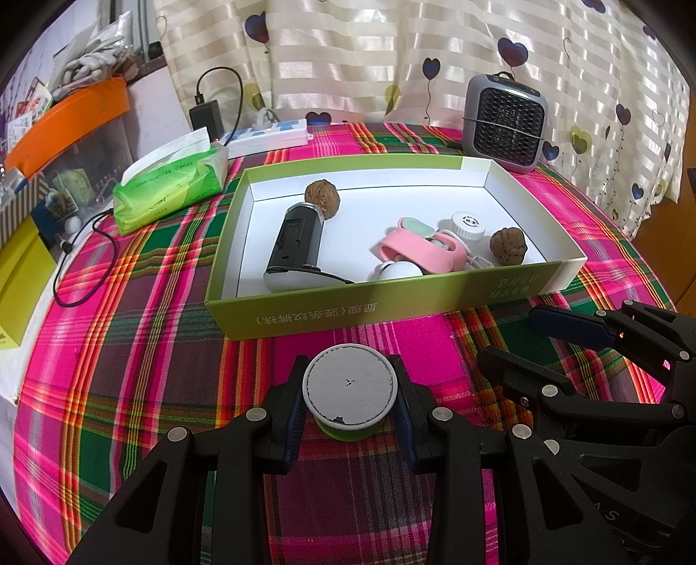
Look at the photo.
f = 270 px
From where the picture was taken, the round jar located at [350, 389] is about 3.6 inches away.
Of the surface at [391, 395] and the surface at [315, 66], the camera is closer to the surface at [391, 395].
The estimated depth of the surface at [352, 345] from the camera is 4.0 inches.
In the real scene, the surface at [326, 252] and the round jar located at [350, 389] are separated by 4.4 inches, point to point.
